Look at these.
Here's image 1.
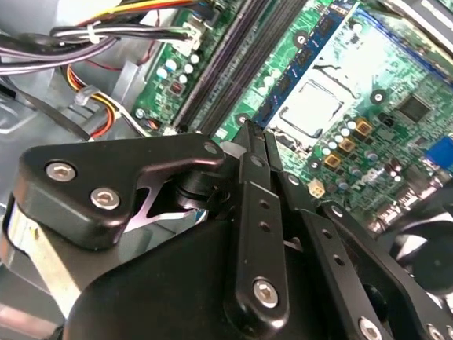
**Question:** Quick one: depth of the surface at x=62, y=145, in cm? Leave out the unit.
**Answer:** 8.3

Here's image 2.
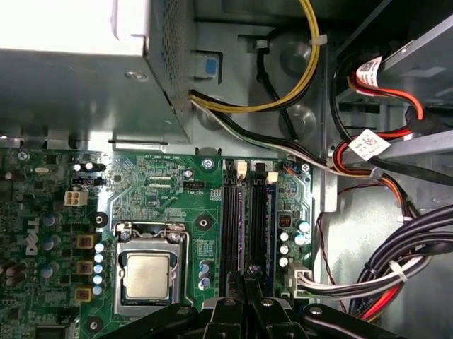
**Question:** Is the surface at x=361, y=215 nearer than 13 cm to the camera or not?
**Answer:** No.

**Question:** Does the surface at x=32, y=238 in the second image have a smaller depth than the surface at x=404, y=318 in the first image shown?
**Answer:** No.

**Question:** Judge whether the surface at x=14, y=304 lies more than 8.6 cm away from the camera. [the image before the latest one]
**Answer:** Yes.

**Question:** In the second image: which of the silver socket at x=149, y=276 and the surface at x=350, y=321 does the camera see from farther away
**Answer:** silver socket at x=149, y=276

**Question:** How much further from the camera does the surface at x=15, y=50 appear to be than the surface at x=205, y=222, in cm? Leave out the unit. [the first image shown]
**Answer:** 6.9

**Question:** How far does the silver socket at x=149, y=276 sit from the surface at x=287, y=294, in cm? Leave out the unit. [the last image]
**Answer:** 9.7

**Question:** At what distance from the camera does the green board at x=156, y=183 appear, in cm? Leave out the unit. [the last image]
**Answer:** 20.5

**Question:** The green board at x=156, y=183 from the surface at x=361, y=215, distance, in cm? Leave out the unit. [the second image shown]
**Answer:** 16.5

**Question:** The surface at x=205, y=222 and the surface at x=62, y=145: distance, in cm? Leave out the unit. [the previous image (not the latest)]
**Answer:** 4.4

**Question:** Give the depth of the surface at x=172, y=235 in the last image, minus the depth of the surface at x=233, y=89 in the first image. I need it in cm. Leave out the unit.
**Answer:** -3.5

